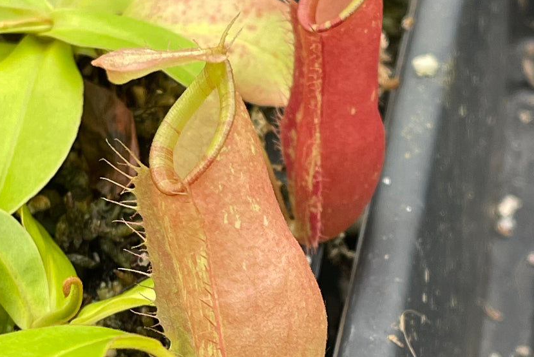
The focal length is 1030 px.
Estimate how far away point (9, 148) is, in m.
0.197
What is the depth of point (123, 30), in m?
0.200
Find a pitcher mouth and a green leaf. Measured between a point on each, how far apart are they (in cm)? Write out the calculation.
Pitcher mouth: at (193, 130), depth ≈ 16.0 cm
Green leaf: at (16, 125), depth ≈ 20.1 cm
Gap across the image ≈ 3.5 cm
Depth gap = 20.1 - 16.0 = 4.1 cm
Total distance = sqrt(gap across the image^2 + depth gap^2) = sqrt(3.5^2 + 4.1^2) = 5.4 cm
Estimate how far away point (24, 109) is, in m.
0.203
